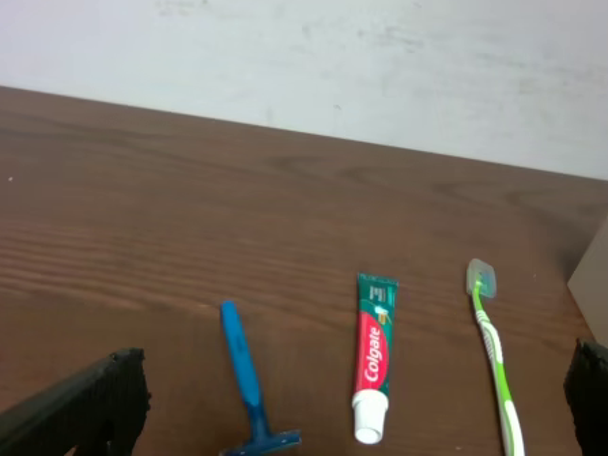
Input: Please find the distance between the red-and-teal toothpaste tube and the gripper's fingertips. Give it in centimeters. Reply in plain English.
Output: About 25.9 centimeters from the red-and-teal toothpaste tube.
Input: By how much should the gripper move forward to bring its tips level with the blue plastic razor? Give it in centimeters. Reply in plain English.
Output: 11.6 centimeters ahead.
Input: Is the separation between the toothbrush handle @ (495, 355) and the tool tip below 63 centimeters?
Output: Yes
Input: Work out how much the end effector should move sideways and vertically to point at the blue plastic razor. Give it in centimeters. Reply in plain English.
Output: You'd go 5.7 centimeters to the left and 13.4 centimeters down.
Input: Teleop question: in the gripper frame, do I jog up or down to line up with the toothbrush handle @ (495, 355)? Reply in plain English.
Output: For pointing at the toothbrush handle @ (495, 355), the required vertical shift in gripper coordinates is down.
